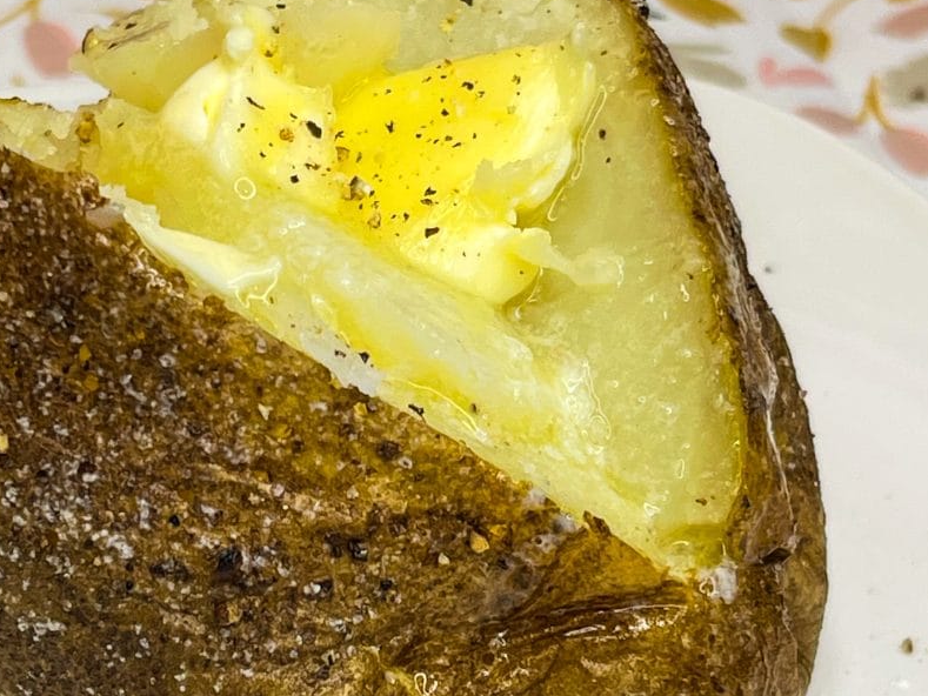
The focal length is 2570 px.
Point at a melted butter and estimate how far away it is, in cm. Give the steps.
Position in the image: (405, 152)
Edge pixels: (166, 105), (560, 180)
Span in pixels = √((560 - 166)² + (180 - 105)²) = 401 px
Real span ≈ 3.5 cm
Depth = focal length × real span / span in pixels = 2570 × 3.5 / 401 = 22.4 cm
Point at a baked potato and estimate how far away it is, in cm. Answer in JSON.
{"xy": [365, 422], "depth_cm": 21.2}
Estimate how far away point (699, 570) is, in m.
0.219
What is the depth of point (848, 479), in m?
0.291
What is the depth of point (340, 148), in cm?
22.7
